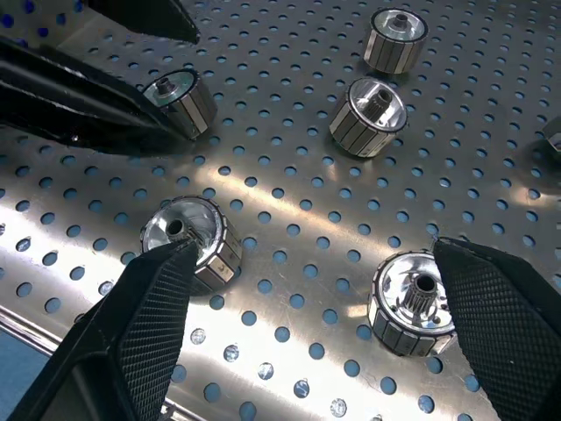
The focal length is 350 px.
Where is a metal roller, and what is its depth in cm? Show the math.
Position in the image: (396, 34)
Endpoints: (366, 32), (420, 49)
Size in the image = √((420 - 366)² + (49 - 32)²) = 57 px
True size ≈ 3.5 cm
Distance from the camera = focal length · true size / size in the image = 350 · 3.5 / 57 = 21.5 cm
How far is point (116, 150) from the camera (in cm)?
11.8
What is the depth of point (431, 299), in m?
0.131
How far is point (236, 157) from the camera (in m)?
0.191
